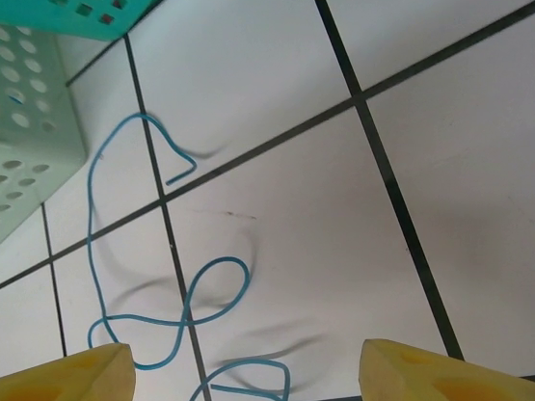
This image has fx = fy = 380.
Hooking the light green basket seen at column 5, row 140 and towing it leftward across the picture would take it which way, away from the centre or toward the centre? -> away from the centre
Hooking the teal basket seen at column 95, row 12 and towing it rightward across the picture would take it which way, toward the centre or away from the centre? -> toward the centre
Looking at this photo's reflection in a mirror, which side of the picture is the teal basket seen at column 95, row 12 on, left or right? -> right
